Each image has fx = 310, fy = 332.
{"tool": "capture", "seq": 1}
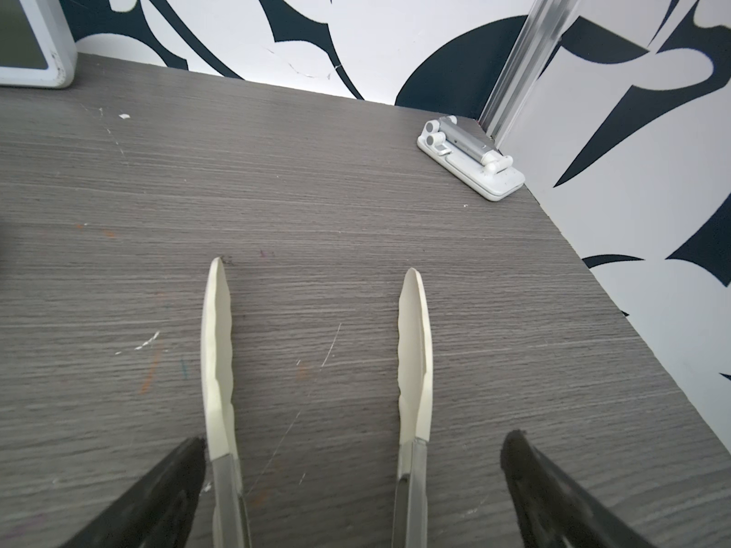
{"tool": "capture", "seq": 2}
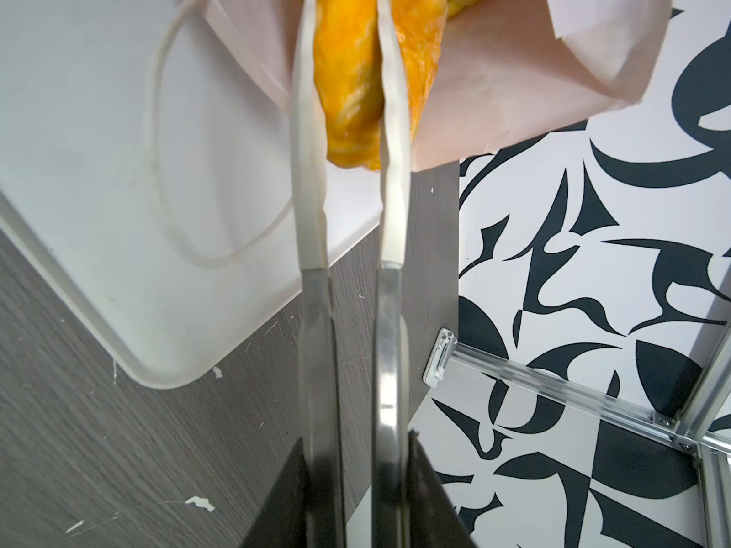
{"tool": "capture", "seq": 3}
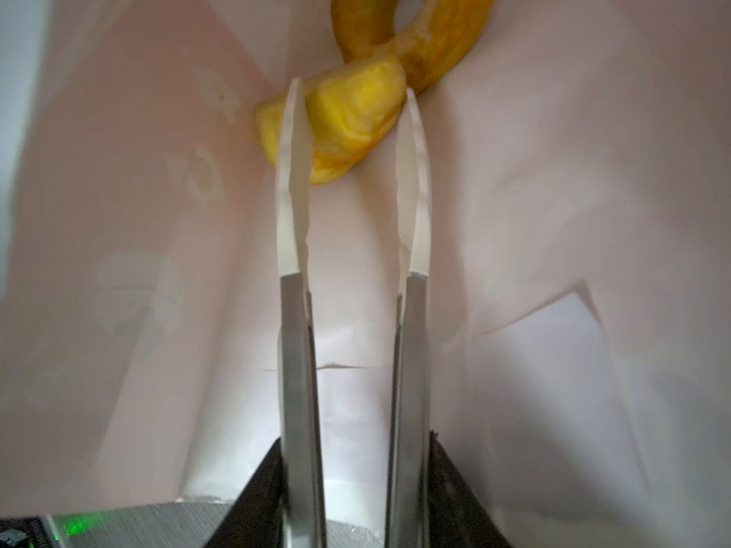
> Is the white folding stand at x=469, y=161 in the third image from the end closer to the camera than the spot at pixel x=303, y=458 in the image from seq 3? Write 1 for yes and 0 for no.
0
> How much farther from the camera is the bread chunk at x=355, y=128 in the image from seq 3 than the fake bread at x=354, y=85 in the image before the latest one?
4.2 cm
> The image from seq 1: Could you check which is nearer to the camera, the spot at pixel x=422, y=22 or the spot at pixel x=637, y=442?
the spot at pixel x=637, y=442
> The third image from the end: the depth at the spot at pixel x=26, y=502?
roughly 10.5 cm
